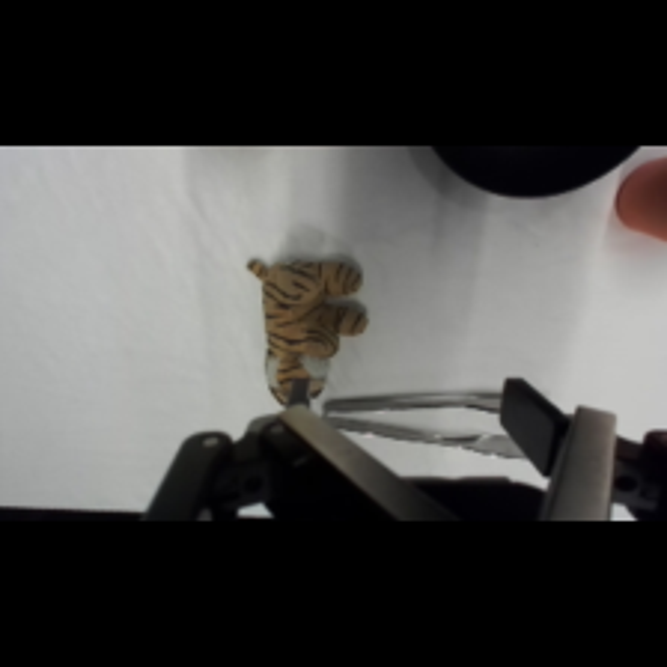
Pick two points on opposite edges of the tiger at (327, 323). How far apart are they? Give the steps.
Actual size: about 9.3 cm
Endpoints: (269, 333), (366, 317)
Size in pixels = sqrt((366 - 269)^2 + (333 - 317)^2) = 98 px
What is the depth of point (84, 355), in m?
0.39
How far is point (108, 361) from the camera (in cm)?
39.2
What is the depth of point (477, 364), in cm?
37.2
